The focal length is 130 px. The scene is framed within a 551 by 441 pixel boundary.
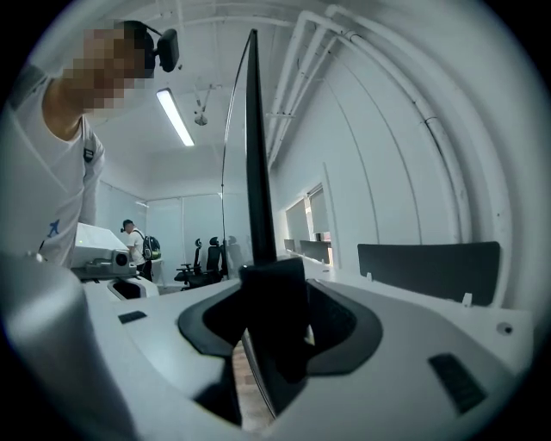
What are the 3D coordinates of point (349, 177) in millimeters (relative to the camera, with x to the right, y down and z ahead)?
(604, -336, 1000)

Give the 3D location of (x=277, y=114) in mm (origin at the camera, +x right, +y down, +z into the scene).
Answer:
(-3, -1454, 1550)

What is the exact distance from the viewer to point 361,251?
80.9 centimetres

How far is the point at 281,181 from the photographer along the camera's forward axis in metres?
3.000

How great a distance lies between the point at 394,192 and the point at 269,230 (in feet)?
2.937

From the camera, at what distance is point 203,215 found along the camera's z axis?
10.457 feet

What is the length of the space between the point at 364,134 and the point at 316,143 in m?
0.741

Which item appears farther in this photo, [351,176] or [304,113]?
[304,113]

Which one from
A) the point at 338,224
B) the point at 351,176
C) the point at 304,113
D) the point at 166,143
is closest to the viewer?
the point at 351,176

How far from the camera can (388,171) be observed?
2.091ft

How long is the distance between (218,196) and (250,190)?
3.624 m

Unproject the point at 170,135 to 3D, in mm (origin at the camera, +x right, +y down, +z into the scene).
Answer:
(-2541, -1930, 2236)

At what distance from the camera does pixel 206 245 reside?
10.206ft

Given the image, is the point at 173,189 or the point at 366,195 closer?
the point at 366,195

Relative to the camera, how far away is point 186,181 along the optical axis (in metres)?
3.165

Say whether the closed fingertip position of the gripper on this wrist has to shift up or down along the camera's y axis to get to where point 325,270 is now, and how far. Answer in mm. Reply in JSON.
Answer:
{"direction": "down", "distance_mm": 458}

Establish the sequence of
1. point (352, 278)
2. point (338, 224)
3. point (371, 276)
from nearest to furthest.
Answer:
point (371, 276) < point (352, 278) < point (338, 224)

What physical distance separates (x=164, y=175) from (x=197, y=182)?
116.8cm

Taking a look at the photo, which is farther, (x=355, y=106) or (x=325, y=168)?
(x=325, y=168)

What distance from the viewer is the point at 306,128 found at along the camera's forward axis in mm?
1610

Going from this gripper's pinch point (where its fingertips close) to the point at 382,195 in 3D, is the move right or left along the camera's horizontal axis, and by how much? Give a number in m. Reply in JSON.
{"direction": "right", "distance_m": 0.688}

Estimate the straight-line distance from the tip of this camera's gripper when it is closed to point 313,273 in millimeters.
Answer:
1152

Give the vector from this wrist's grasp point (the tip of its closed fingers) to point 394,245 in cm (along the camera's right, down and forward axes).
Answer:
(66.9, 10.3, 47.7)

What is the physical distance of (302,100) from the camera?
1.534 metres

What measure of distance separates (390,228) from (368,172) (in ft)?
1.371

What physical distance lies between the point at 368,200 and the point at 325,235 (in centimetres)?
112.5

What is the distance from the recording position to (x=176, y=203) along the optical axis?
3085 millimetres
